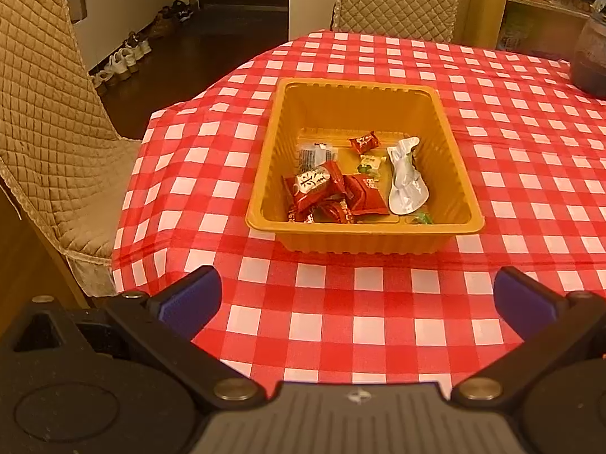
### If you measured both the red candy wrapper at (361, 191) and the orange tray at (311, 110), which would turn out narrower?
the red candy wrapper

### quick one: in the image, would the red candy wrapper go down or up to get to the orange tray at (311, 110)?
up

